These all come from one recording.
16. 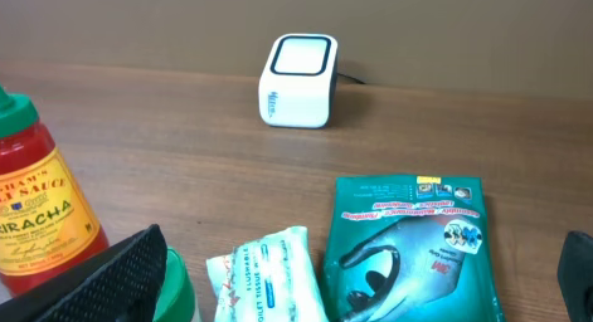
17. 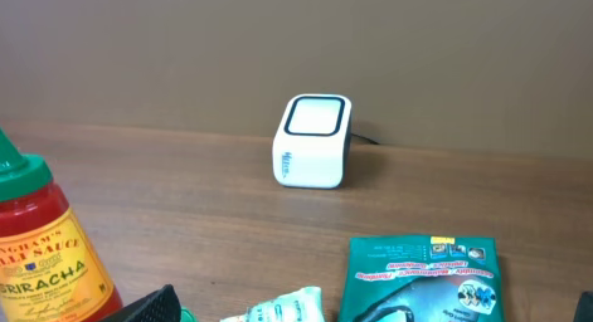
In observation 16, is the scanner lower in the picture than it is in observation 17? No
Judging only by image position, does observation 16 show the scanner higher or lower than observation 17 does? Higher
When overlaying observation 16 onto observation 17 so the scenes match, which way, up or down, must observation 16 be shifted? Down
